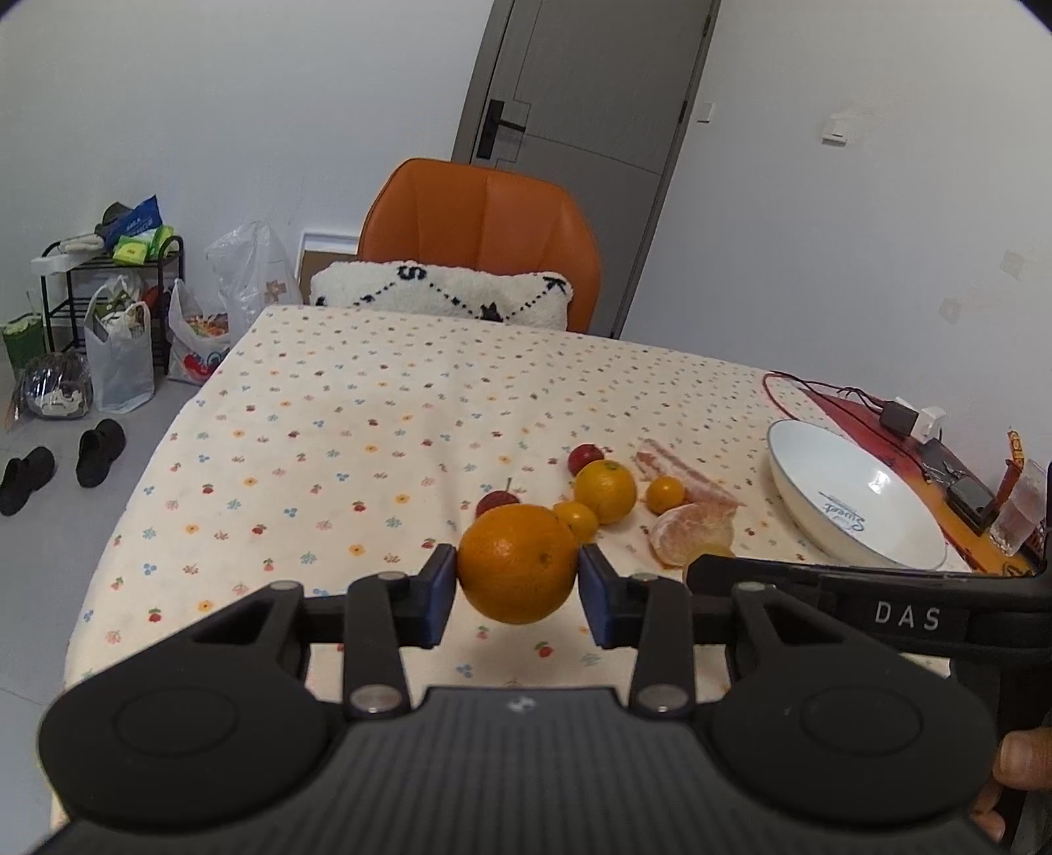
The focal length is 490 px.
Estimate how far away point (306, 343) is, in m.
0.407
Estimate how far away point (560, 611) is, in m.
0.229
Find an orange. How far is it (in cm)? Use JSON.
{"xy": [517, 556], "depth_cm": 13.8}
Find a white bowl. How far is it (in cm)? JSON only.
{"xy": [856, 509], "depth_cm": 38.6}
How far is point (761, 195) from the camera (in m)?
1.310
